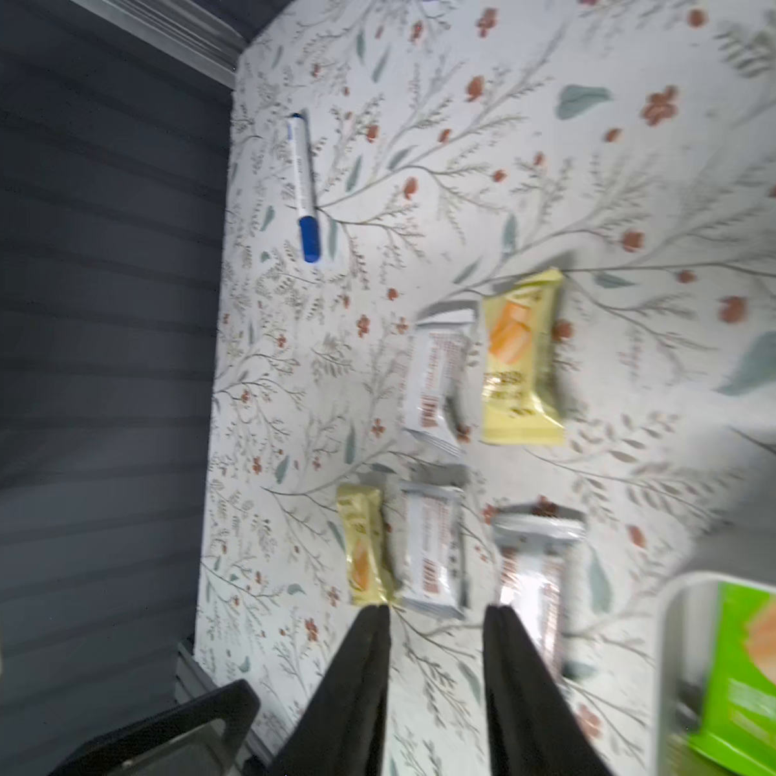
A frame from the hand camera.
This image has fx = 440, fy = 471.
What's the approach distance from the fingertips to the pale yellow packet seen at <517, 394>?

about 14.5 centimeters

The pale yellow packet seen at <517, 394> is on the left or the right of the end effector?

right

